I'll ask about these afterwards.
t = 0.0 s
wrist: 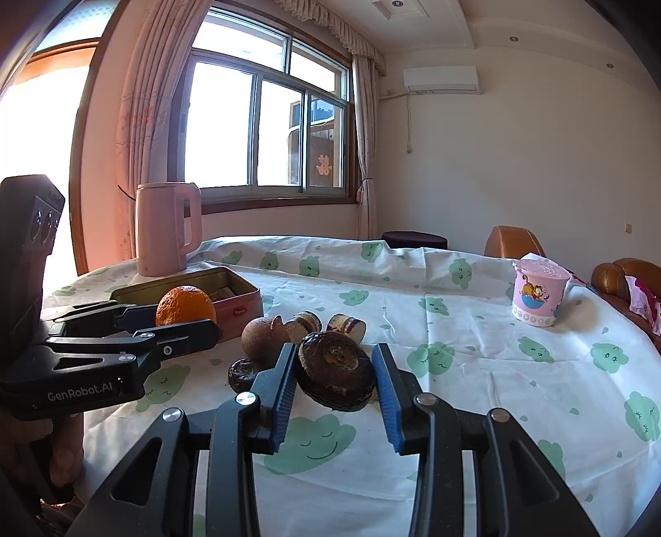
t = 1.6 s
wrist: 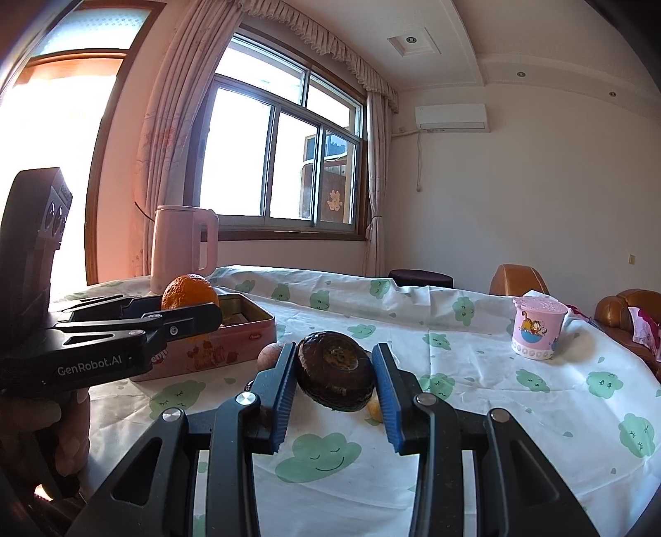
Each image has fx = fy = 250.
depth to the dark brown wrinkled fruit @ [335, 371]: 10.3 centimeters.
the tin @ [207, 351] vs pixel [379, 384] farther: The tin @ [207, 351].
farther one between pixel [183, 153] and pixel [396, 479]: Pixel [183, 153].
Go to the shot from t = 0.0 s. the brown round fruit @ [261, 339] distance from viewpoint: 21.2 centimeters.
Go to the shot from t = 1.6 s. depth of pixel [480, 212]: 210.8 centimeters.
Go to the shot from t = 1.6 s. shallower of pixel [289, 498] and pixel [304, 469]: Pixel [289, 498].
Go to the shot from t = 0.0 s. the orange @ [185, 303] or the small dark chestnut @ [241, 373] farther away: The small dark chestnut.
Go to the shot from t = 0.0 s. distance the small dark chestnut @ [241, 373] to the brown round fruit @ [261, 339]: 3.5 centimeters.
